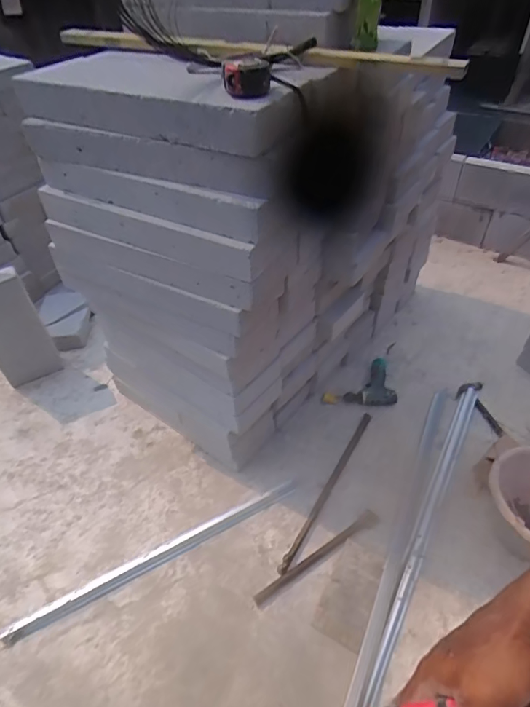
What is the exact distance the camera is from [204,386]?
1.222 metres

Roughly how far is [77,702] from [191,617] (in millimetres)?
298

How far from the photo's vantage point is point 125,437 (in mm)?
1520

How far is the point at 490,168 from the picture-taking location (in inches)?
82.15

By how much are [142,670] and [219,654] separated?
188mm

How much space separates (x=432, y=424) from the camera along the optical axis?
1.547 metres

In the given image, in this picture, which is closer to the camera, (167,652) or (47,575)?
(167,652)

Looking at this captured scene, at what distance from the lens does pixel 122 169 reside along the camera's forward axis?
91.2 centimetres

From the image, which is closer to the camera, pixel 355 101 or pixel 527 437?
pixel 355 101

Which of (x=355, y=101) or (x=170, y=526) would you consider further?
(x=170, y=526)

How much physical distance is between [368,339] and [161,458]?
0.905 metres

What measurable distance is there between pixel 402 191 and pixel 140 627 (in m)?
1.389

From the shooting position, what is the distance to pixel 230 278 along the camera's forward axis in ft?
2.937

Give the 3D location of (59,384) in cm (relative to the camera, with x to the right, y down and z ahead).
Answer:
(-81.5, 12.4, 173.8)

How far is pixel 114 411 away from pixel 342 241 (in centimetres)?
108.4

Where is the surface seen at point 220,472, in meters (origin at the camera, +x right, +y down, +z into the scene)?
(-0.145, 0.389, 1.445)

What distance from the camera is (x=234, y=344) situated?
984 mm

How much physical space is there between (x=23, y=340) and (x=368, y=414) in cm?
130.9

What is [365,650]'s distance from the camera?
1074mm

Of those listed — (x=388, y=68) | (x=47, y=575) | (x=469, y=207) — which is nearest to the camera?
(x=388, y=68)

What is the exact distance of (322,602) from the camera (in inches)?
44.84

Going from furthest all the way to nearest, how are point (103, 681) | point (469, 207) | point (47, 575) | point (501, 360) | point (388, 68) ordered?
point (469, 207), point (501, 360), point (47, 575), point (103, 681), point (388, 68)

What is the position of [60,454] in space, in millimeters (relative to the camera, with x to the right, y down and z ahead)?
(-706, 350, 1518)
